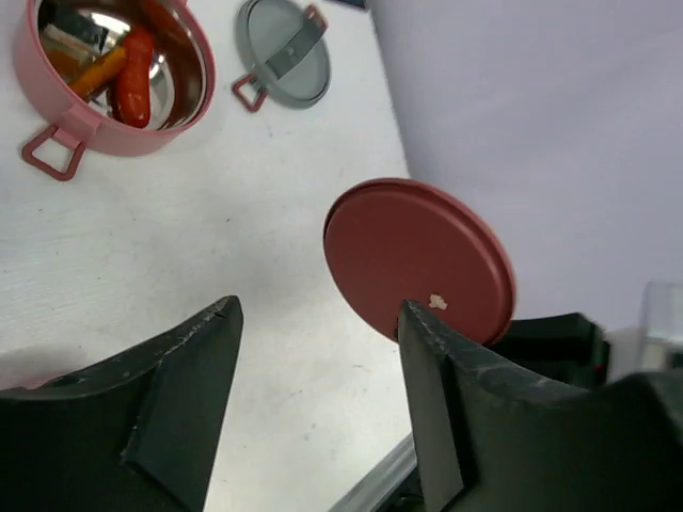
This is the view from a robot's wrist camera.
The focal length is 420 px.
1. which one is more distant point (x=364, y=100) or point (x=114, y=242)
point (x=364, y=100)
2. Point (x=157, y=418) and point (x=21, y=58): distance? Use centimeters. Round it.
36
3. How far back from the lens is point (x=21, y=58)? Use centimeters. Round it.
32
